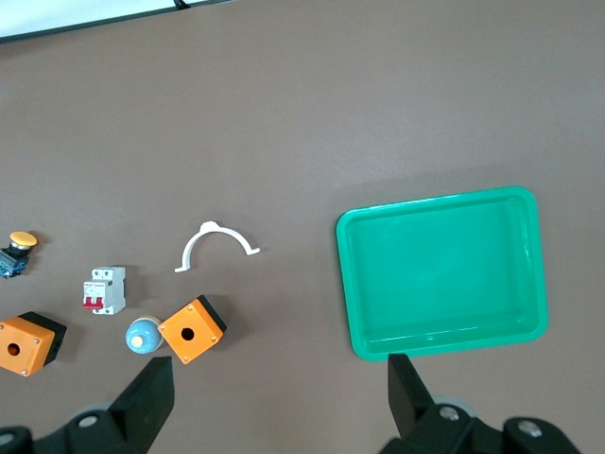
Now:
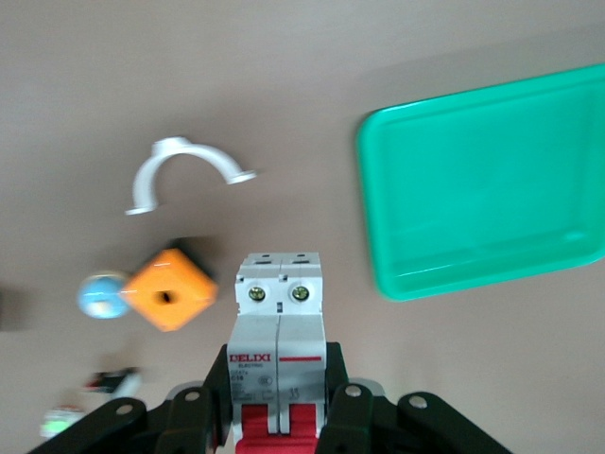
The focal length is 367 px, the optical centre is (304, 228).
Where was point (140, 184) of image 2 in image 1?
[186, 251]
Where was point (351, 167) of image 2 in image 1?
[331, 250]
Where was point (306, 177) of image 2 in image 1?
[300, 255]
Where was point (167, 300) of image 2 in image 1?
[188, 336]
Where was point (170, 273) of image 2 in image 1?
[193, 314]
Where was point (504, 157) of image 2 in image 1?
[445, 250]
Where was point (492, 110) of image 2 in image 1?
[432, 216]
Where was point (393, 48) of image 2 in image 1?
[359, 174]
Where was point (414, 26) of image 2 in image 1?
[372, 162]
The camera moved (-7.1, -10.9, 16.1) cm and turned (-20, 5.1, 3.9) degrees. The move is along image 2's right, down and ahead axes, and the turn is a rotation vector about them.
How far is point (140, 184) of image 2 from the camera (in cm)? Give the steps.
Match in image 1: (186, 251)
Lens distortion: small
Corrected for the turn = (186, 251) rotated by (20, -5.1, -3.9) degrees = (141, 128)
Parallax in y = 128 - 184 = -56 px
Pixels from centre = 128 - 228 = -100 px
Depth = (focal length * move down - pixels from centre * move ahead) / parallax = (367 * (-10.9) - (-100) * 16.1) / (-56) = (-4000.3 - (-1610)) / (-56) = -2390.3 / (-56) = 42.7 cm
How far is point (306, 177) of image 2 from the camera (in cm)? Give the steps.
Match in image 1: (300, 255)
Lens distortion: small
Corrected for the turn = (300, 255) rotated by (20, -5.1, -3.9) degrees = (264, 125)
Parallax in y = 125 - 177 = -52 px
Pixels from centre = 125 - 228 = -103 px
Depth = (focal length * move down - pixels from centre * move ahead) / parallax = (367 * (-10.9) - (-103) * 16.1) / (-52) = (-4000.3 - (-1658.3)) / (-52) = -2342 / (-52) = 45.0 cm
